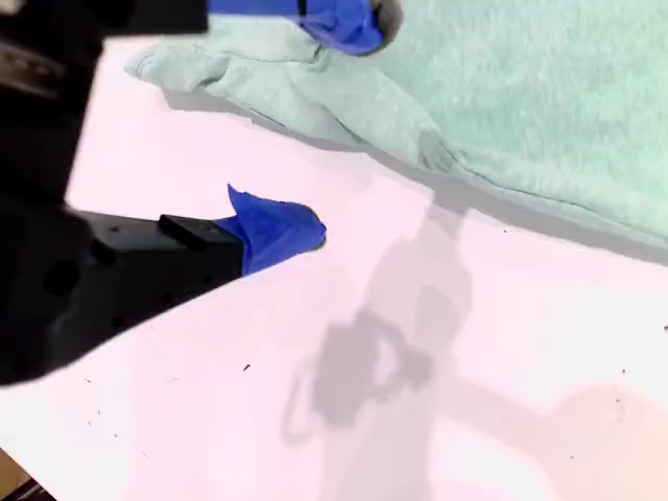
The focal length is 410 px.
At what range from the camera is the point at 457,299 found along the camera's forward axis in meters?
0.147

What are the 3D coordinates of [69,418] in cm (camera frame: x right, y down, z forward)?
(-18.7, 11.3, 28.4)

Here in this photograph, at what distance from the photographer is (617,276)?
0.399 feet

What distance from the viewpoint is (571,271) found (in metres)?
0.128

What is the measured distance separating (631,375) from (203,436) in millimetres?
191

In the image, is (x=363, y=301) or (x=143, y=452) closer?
(x=363, y=301)

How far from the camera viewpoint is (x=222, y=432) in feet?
0.671

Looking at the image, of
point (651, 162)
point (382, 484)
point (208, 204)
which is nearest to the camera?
point (651, 162)

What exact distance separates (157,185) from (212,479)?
6.64 inches

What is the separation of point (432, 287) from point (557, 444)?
6.3 cm

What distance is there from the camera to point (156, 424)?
234 millimetres

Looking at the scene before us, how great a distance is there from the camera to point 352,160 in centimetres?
17.2

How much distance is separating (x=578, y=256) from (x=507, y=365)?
4.2 cm

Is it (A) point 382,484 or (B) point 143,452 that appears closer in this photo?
(A) point 382,484

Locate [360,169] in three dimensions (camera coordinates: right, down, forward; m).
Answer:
(0.010, -0.036, 0.170)

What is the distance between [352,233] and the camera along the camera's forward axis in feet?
0.559

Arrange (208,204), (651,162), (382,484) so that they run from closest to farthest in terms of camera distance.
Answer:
(651,162) → (382,484) → (208,204)

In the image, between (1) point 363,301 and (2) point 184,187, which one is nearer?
(1) point 363,301

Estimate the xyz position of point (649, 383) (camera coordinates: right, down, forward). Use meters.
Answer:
(0.090, 0.037, 0.117)

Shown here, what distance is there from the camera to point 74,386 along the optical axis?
0.935 feet

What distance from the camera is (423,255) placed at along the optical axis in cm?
15.5

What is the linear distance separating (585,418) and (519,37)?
119mm

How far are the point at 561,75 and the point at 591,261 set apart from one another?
5.7 centimetres
